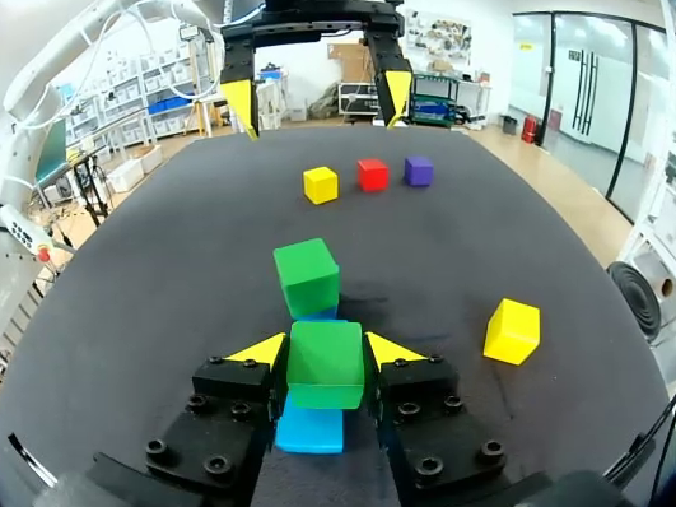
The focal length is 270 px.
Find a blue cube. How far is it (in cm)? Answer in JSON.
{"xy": [312, 428], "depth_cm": 9.8}
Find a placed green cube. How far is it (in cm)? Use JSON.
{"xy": [306, 277], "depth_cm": 13.7}
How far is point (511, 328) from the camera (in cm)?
13.5
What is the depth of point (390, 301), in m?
0.195
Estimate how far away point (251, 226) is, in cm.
27.7
